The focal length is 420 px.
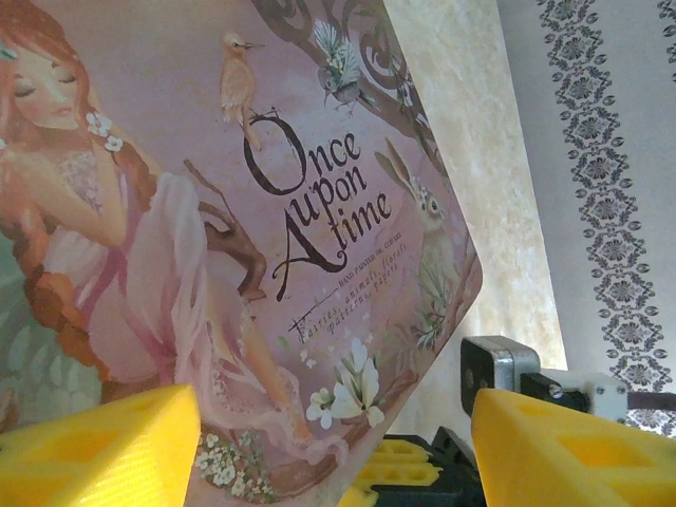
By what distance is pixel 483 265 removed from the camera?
43.4 cm

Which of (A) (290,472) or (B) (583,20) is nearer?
(A) (290,472)

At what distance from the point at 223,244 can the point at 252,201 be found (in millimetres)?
18

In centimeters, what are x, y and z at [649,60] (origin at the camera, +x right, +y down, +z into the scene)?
(42.1, -26.0, 54.4)

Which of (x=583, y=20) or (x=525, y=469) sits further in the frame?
(x=583, y=20)

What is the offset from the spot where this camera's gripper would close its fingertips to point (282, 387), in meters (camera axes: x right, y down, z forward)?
(-0.016, 0.006, 0.034)

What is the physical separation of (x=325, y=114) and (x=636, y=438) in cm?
13.4

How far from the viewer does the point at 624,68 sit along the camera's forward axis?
0.562 metres

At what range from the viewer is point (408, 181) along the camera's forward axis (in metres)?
0.190

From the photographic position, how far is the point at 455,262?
0.213m

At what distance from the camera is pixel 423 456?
0.665 ft

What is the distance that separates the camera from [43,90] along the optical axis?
0.092m

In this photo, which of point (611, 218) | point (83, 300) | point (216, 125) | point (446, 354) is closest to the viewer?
point (83, 300)

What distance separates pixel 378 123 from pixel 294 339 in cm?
10.3

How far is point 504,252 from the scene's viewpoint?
47.9cm

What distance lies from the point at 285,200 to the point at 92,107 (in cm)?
6.0

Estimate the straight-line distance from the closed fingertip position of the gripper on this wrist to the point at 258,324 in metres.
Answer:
0.040

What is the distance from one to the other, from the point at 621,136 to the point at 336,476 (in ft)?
2.095

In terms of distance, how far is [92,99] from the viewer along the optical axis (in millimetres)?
99

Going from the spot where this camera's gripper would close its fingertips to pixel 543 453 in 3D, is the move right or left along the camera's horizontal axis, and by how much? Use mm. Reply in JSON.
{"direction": "right", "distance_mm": 33}

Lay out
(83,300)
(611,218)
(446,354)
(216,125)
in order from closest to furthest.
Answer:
1. (83,300)
2. (216,125)
3. (446,354)
4. (611,218)

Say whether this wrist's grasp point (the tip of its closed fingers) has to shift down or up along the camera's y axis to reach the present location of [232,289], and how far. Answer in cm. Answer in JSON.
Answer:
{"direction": "up", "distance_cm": 2.5}

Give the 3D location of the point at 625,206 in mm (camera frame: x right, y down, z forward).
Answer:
(412, -71, 574)

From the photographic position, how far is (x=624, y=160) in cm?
57.1

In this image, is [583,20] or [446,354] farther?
[583,20]

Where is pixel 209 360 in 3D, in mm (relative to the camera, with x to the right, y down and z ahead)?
(-33, 28, 111)
